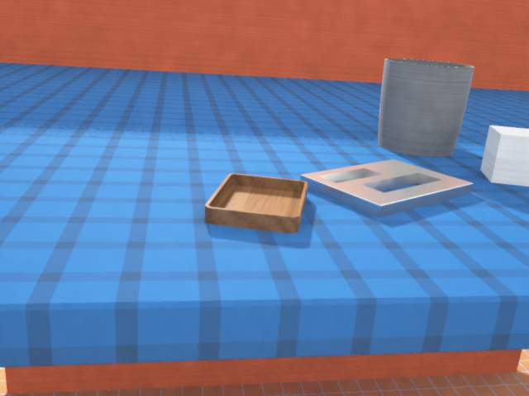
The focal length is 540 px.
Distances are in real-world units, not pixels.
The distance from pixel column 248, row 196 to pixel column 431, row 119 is 0.228m.
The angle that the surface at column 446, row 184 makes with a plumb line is 89 deg.
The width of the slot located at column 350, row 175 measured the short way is 0.019m.
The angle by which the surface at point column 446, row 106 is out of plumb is 2 deg.
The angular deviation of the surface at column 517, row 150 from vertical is 0 deg.
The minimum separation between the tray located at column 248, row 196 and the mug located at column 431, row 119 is 0.180m.
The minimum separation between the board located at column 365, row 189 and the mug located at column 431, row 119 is 0.063m.
